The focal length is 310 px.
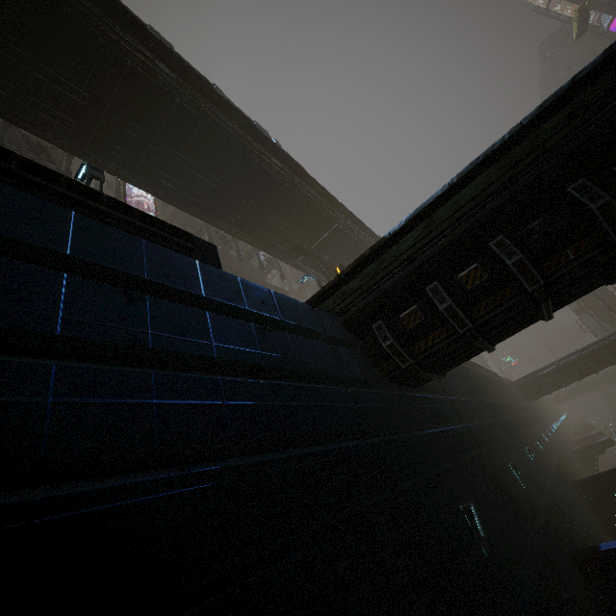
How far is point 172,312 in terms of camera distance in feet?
11.6

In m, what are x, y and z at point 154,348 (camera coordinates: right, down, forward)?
(-1.53, 0.41, 3.07)

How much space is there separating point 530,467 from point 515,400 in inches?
427

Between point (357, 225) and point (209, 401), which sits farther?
point (357, 225)

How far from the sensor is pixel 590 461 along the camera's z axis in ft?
99.2

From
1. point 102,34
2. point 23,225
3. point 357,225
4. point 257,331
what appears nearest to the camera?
point 23,225

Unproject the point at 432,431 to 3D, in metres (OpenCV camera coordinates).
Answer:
(2.89, 2.87, 7.14)

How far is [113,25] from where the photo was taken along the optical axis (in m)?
10.4

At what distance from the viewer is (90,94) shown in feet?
37.1

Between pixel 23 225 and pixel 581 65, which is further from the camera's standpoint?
pixel 581 65

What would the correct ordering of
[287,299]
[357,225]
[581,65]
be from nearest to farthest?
[287,299]
[357,225]
[581,65]

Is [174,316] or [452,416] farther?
[452,416]

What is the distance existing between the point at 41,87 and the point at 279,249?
13.0 m

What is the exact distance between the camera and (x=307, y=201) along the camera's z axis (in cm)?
1839

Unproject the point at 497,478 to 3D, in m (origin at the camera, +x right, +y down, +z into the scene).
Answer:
(5.67, 5.12, 9.23)

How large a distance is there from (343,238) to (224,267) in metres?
10.1

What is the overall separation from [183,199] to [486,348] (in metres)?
15.0

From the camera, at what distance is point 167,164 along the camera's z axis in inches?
555

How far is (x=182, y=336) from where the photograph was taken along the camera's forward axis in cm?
342

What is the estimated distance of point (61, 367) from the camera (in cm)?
236

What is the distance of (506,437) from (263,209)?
641 inches

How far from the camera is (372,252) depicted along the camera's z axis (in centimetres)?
611

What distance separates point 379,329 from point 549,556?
7.53 metres
